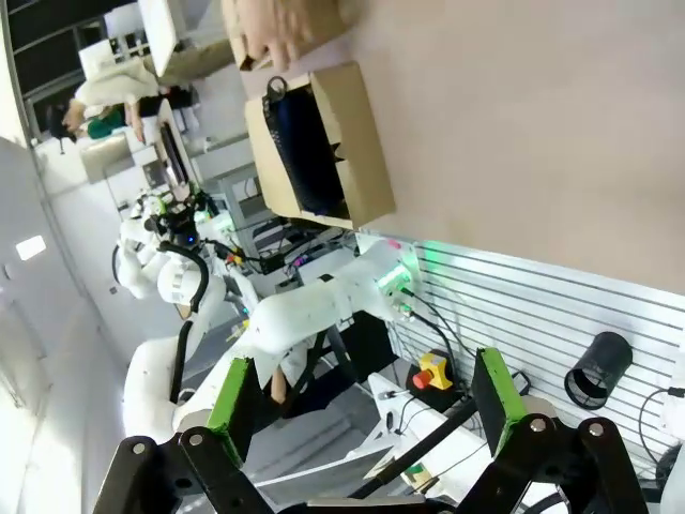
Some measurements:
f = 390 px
Input: The point at (519, 47) is how far from the camera? Roughly is fine. Tell me briefly.
Output: I'd say 317 millimeters.
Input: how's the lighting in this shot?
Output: bright, a bit washed out on the left
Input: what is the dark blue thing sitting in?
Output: an open cardboard box
Input: Which one is deeper in the image, the point at (553, 342) or the point at (300, 443)? Tell me briefly.
Output: The point at (300, 443) is farther.
Input: More than 400 millimeters between the camera and the point at (408, 195)?
Output: Yes
Input: Depth to the box seen at (360, 149), please. Roughly is fine. Tell me briefly.
Output: Close to 555 millimeters.
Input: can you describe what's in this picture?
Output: a tilted view of a robotics lab with white robot arms, a gripper with green-tipped fingers, an open cardboard box holding something dark, and people in the background.
